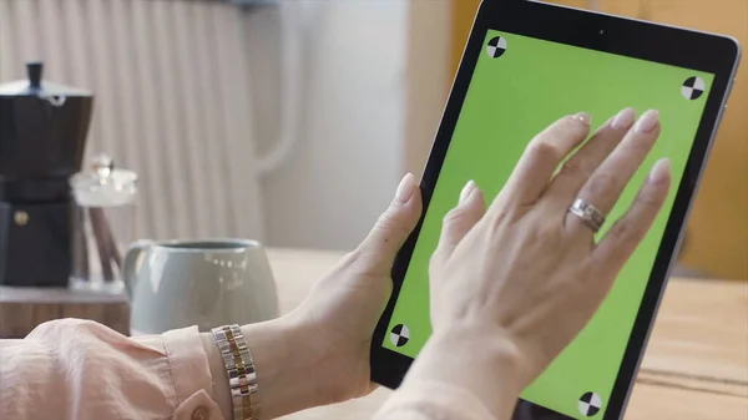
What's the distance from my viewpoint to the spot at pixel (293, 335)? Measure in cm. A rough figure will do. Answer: 99 cm.
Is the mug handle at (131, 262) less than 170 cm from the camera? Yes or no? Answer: Yes.
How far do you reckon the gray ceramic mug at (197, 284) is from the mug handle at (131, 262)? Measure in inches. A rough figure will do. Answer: 4 in.
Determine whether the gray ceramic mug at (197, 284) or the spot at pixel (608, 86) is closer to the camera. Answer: The spot at pixel (608, 86).
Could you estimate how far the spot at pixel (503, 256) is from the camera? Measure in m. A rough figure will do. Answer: 0.85 m.
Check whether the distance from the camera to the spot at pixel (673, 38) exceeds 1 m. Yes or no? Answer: No.
